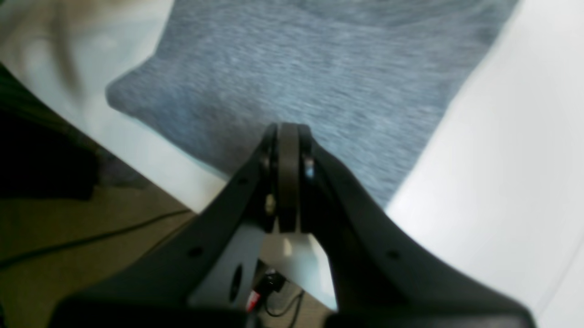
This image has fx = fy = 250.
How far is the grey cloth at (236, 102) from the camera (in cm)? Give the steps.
True size ≈ 24.3 cm
Edges: (109, 102), (448, 102)
Apparent size = 448 - 109 = 339 px
Distance from the camera = focal length · true size / apparent size = 250 · 24.3 / 339 = 17.9 cm
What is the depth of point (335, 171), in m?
0.087
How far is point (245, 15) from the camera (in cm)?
18.0
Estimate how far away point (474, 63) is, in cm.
15.1
